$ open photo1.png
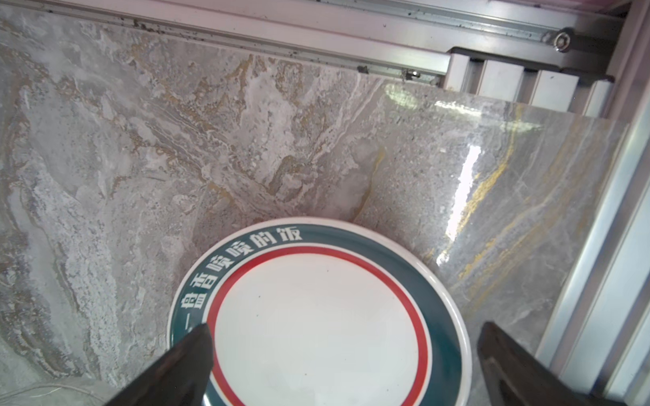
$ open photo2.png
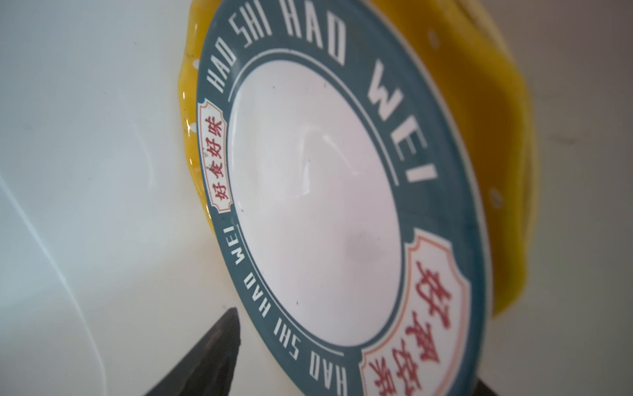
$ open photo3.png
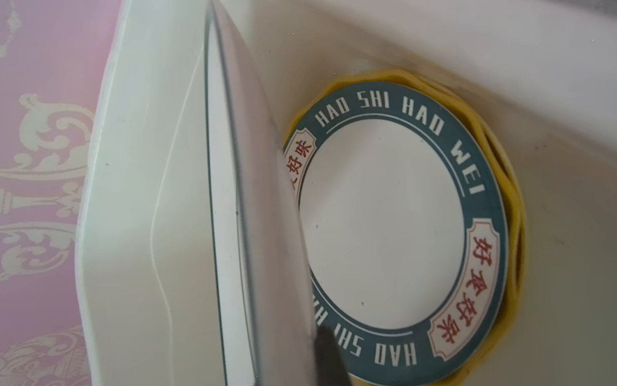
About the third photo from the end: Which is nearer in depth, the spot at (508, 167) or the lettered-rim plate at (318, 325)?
spot at (508, 167)
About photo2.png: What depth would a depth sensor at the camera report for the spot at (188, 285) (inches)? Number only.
6.8
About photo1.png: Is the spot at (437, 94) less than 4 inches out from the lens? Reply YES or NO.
NO
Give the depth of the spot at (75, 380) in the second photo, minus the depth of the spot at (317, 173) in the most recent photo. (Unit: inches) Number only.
-5.4
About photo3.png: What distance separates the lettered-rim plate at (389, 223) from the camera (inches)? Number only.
8.7
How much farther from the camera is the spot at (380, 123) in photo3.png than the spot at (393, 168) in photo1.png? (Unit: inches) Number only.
2.9
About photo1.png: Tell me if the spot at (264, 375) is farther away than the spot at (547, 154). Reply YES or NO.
YES
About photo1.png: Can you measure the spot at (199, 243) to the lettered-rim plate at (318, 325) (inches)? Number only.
3.6
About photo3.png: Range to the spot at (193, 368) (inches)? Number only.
8.4
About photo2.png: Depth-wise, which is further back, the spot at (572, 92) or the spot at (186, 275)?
spot at (186, 275)
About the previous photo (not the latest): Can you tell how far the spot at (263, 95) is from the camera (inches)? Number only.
4.3
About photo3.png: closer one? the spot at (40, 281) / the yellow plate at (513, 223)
yellow plate at (513, 223)
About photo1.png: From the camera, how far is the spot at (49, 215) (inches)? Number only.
7.5
